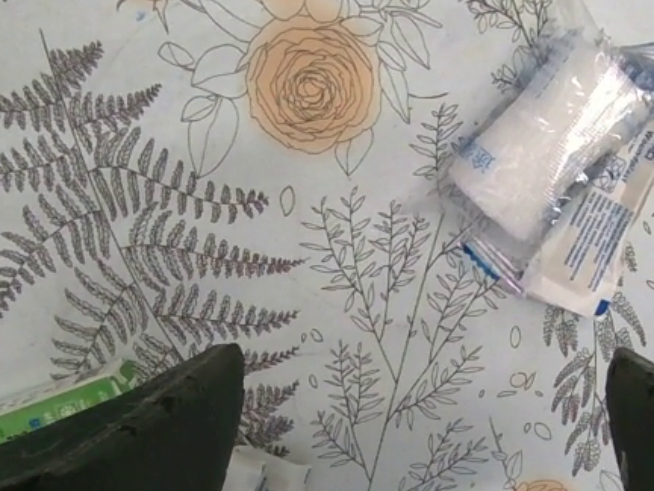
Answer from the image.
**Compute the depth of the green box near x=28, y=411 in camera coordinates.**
Around 21.4 cm.

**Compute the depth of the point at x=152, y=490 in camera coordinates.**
Around 10.5 cm.

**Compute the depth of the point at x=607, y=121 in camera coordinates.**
Around 16.9 cm.

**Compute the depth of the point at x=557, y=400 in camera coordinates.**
Around 22.4 cm.

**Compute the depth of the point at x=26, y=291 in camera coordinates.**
Around 22.2 cm.

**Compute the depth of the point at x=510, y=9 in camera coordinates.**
Around 19.5 cm.

